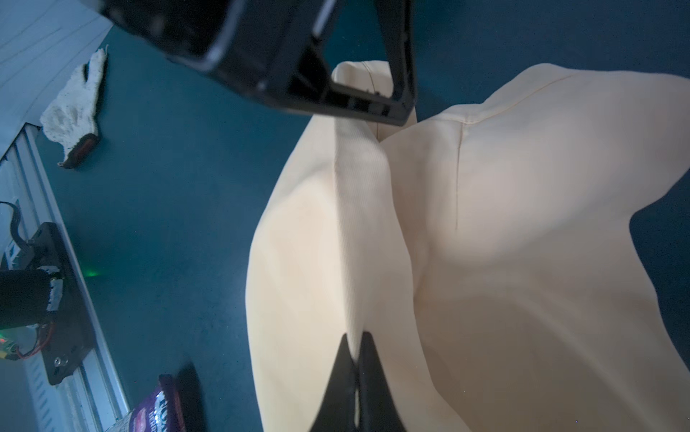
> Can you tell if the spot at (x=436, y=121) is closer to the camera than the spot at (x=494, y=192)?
no
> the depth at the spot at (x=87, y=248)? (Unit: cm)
32.1 cm
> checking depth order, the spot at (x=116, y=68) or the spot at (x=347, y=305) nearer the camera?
the spot at (x=347, y=305)
